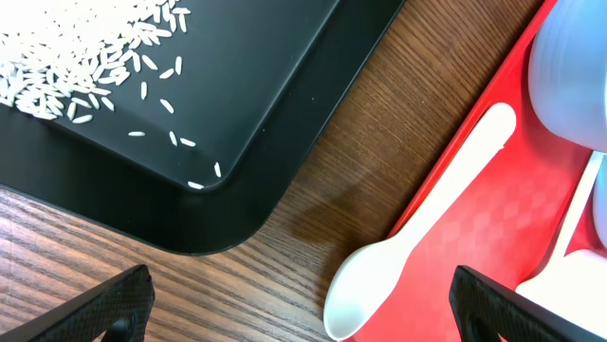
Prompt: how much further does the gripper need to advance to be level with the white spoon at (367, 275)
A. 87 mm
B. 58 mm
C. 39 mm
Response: B

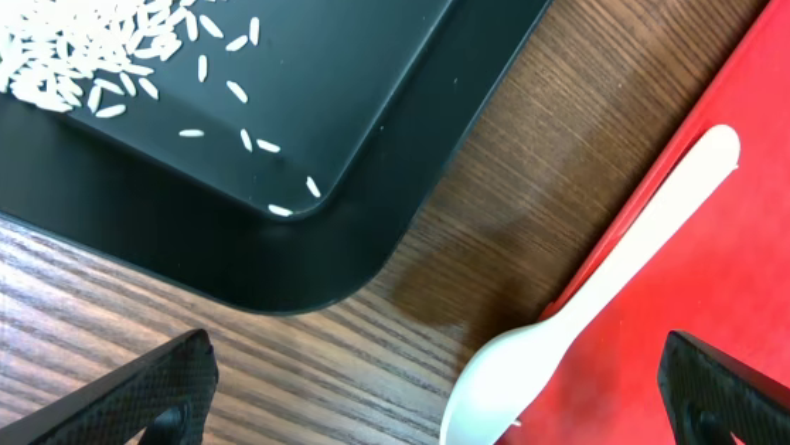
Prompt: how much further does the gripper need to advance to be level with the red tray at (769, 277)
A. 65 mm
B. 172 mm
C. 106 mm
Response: C

